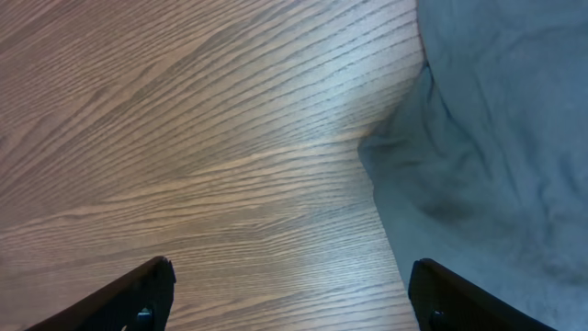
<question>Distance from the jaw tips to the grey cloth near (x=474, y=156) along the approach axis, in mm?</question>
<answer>~142 mm</answer>
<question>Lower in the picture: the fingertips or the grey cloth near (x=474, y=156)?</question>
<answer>the fingertips</answer>
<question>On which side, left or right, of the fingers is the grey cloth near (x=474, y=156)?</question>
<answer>right</answer>
